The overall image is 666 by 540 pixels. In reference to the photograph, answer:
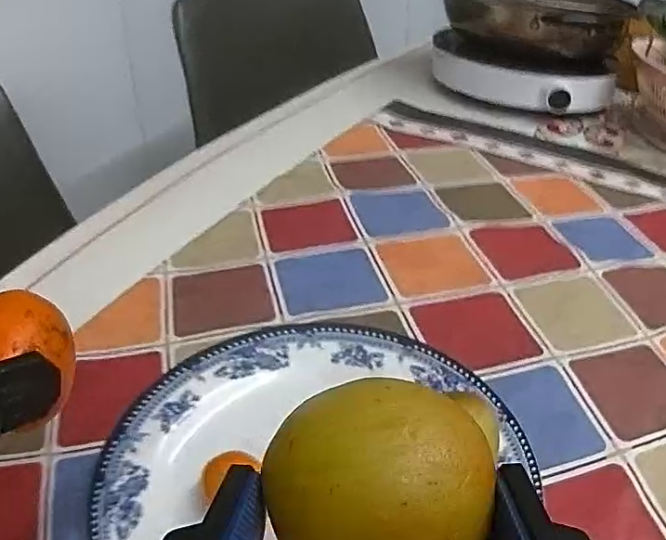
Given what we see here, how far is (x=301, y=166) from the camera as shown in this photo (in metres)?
0.543

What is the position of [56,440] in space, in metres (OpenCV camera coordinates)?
(-0.161, 0.094, 0.292)

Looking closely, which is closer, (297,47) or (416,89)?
(416,89)

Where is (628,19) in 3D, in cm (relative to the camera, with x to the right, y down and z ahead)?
(34.5, -31.2, 57.5)

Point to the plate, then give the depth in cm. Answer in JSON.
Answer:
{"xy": [182, 456], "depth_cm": 27.5}

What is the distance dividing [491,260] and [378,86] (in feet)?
1.318

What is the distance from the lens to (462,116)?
643 millimetres

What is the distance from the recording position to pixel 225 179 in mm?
528

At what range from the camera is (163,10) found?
1021 mm

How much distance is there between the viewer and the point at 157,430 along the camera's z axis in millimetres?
284

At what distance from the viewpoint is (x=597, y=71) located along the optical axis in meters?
0.613

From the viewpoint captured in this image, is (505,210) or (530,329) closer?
(530,329)

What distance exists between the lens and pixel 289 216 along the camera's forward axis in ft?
1.538

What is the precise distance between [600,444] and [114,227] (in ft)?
1.343

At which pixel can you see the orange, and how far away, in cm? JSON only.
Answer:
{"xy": [19, 336], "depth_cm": 14.1}

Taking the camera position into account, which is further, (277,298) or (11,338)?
(277,298)

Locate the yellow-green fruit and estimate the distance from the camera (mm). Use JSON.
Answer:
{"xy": [382, 489], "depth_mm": 94}

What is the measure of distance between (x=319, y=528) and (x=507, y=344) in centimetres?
26.6

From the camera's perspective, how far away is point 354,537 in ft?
0.307

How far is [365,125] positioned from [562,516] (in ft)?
1.559
